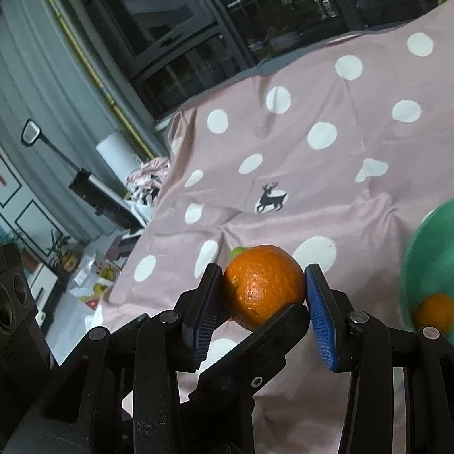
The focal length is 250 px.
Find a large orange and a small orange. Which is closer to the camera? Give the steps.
Large orange: at (263, 287), depth ≈ 10.1 cm
Small orange: at (434, 311), depth ≈ 16.9 cm
Comparison: 10.1 < 16.9
Closer: large orange
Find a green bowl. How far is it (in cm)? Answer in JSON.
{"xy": [446, 212], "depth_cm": 20.7}
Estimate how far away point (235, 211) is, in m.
0.492
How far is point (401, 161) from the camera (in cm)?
37.9
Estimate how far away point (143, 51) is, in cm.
108.8
